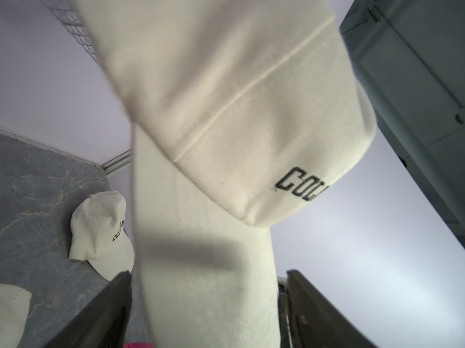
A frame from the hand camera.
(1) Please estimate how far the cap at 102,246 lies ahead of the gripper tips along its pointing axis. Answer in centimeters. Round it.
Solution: About 27cm.
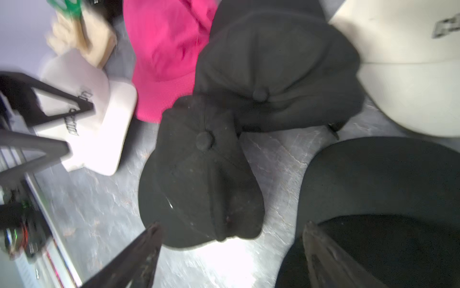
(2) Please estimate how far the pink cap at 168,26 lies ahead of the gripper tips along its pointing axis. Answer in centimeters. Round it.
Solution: About 23cm.
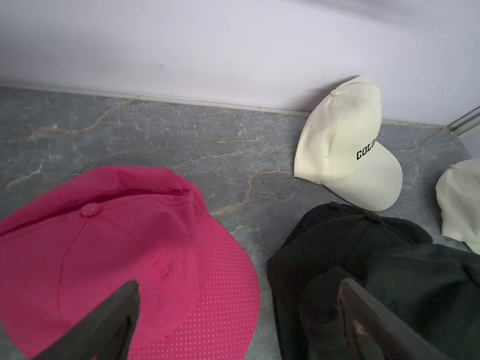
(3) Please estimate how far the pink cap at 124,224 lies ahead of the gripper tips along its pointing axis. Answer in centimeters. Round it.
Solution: About 9cm.
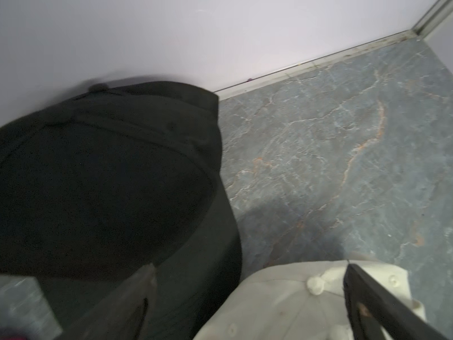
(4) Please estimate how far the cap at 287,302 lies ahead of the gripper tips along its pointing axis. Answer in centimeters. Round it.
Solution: About 3cm.
